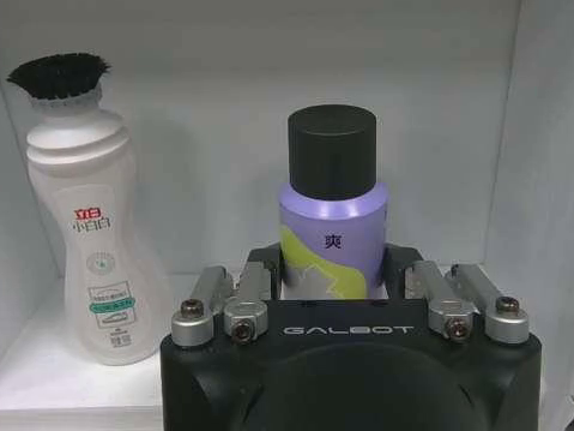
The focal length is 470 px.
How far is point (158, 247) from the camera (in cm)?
28.7
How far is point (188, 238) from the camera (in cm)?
28.5
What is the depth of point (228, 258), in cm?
29.2
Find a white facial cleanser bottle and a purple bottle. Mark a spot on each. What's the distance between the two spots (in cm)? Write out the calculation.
White facial cleanser bottle: at (82, 167), depth ≈ 18.4 cm
Purple bottle: at (334, 201), depth ≈ 19.2 cm
Offset in the image plane ≈ 10.1 cm
Depth offset = 19.2 − 18.4 = 0.8 cm
Distance = √(offset in the image plane² + depth offset²) = √(10.1² + 0.8²) = 10.1 cm
